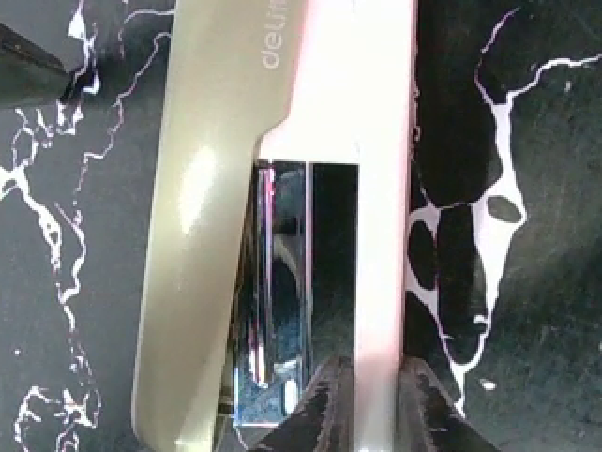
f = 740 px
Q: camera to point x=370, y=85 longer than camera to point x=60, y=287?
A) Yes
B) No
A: B
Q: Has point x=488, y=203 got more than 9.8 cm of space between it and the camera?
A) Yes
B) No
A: A
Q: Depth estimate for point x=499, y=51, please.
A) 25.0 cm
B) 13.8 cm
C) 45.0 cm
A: B
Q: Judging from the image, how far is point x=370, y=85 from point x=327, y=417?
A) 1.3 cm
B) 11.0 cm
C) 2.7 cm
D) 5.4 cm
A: D
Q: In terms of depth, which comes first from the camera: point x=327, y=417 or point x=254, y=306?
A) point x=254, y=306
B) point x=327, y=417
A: B
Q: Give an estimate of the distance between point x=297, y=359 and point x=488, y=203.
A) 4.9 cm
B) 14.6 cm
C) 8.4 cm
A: A
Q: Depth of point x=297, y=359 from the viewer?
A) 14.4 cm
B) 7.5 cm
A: A
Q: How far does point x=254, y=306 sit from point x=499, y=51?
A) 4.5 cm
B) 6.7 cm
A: B
